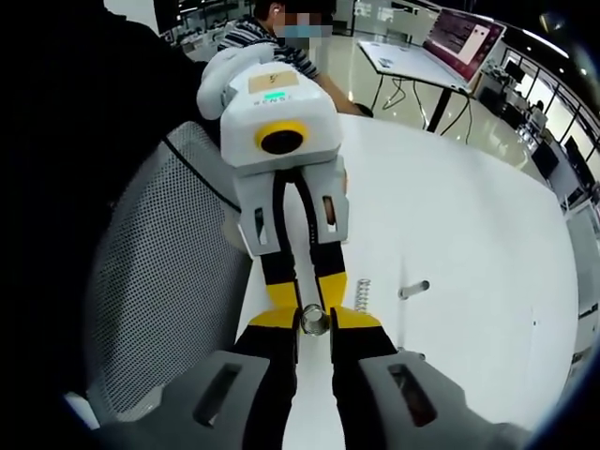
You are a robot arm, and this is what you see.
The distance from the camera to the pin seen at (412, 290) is 19.8 cm.
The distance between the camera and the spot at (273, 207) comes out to 13.8 cm.
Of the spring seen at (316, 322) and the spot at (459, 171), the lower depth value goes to the spring seen at (316, 322).
